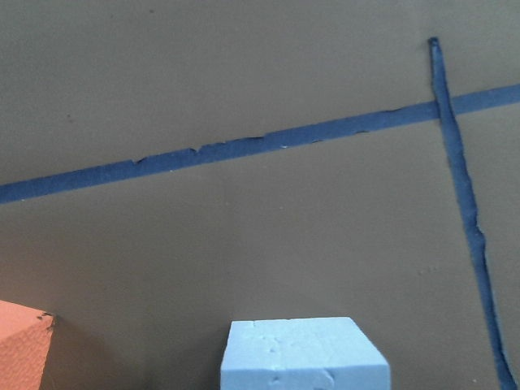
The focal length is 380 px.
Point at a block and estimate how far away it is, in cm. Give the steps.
Location: (302, 353)
Endpoints: (224, 353), (379, 353)
Size in pixels = 379 - 224 = 155 px
Physical size ≈ 6.1 cm
Depth = focal length × physical size / size in pixels = 380 × 6.1 / 155 = 15.0 cm
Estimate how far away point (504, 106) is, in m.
0.204
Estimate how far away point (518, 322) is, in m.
0.198
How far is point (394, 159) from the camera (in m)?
0.201
